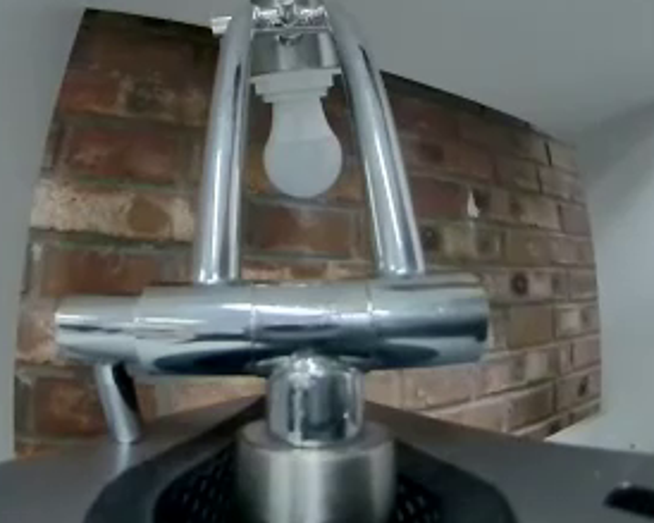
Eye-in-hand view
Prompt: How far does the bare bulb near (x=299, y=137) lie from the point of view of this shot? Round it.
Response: It's roughly 17 centimetres from the lens.

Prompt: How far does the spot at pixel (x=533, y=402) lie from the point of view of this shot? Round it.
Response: It's roughly 50 centimetres from the lens.

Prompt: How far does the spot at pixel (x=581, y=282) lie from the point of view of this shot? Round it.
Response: It's roughly 59 centimetres from the lens.

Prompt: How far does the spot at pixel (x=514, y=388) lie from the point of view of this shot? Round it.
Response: It's roughly 48 centimetres from the lens.

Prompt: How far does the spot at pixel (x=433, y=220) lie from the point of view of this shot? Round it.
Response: It's roughly 44 centimetres from the lens.

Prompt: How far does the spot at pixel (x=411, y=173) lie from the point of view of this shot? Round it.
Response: It's roughly 43 centimetres from the lens.

